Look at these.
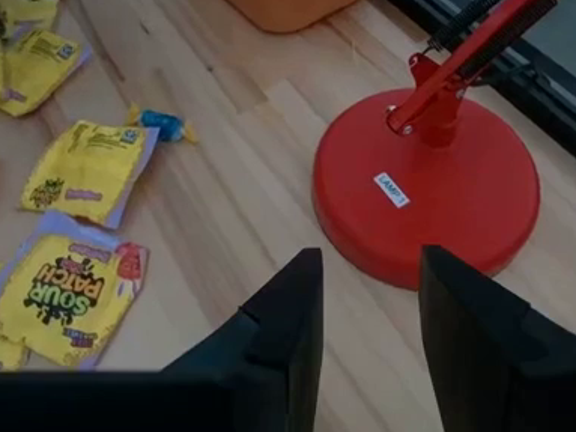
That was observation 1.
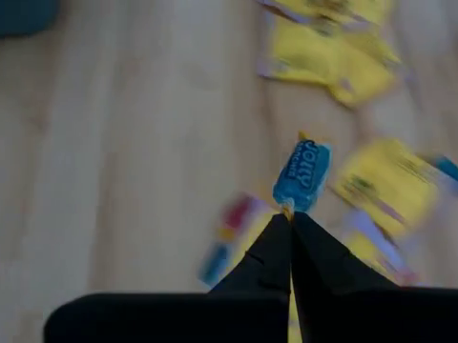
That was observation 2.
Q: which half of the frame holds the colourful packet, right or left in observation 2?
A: right
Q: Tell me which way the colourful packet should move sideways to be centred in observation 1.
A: right
